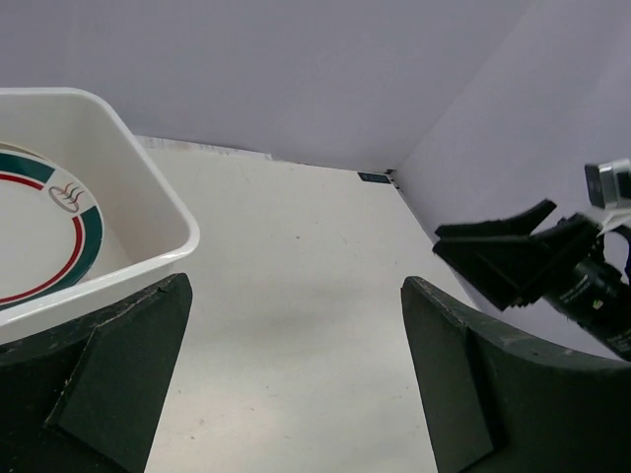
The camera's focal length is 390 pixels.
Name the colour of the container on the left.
White.
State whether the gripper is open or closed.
The gripper is open.
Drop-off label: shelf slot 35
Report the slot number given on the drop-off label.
The drop-off label gives slot 35.
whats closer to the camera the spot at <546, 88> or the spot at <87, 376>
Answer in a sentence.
Out of the spot at <546, 88> and the spot at <87, 376>, closest to the camera is the spot at <87, 376>.
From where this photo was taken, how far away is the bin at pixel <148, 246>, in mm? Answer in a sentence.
The z-distance from the camera to the bin at pixel <148, 246> is 474mm.
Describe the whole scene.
A pale table stands against plain greyish walls, with a white container on the left holding a round plate that has a coloured rim. Two dark gripper fingers reach in from the bottom of the view. On the right, part of a black mechanical hand or gripper is visible.
